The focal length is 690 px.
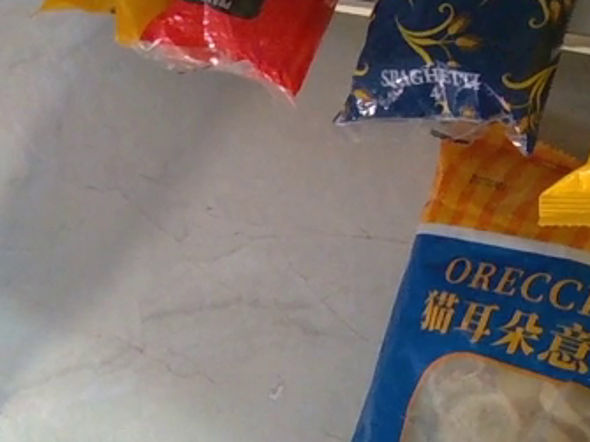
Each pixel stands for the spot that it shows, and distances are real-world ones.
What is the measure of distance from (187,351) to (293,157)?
12.2 cm

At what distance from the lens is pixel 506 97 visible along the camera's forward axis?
9.56 inches

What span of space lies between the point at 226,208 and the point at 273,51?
0.404 feet

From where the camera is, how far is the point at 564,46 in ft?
0.911

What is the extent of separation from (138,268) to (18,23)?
0.227 metres

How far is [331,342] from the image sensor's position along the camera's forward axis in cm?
34.8

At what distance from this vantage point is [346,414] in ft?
1.107

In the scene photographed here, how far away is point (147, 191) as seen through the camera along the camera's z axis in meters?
0.416

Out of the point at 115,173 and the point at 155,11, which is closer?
the point at 155,11

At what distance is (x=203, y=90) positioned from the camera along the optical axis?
41.4 cm

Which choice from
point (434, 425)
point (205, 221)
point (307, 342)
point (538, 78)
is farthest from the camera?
point (205, 221)

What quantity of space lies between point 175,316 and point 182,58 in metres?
0.150

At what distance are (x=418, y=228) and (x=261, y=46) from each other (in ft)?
0.342

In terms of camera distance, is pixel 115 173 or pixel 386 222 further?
pixel 115 173

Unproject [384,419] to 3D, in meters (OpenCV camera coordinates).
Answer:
(0.037, 0.083, 0.291)

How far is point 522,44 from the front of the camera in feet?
0.803

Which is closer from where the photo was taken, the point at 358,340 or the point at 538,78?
the point at 538,78

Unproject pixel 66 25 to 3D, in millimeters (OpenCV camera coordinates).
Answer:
(-161, -138, 476)

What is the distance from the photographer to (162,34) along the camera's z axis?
30.7 cm

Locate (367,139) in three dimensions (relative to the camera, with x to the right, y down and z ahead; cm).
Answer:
(3.7, -4.2, 36.4)

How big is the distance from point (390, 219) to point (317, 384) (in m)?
0.090

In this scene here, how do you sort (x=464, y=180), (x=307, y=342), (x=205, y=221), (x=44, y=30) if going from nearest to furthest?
(x=464, y=180) < (x=307, y=342) < (x=205, y=221) < (x=44, y=30)

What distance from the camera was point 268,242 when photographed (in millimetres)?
374
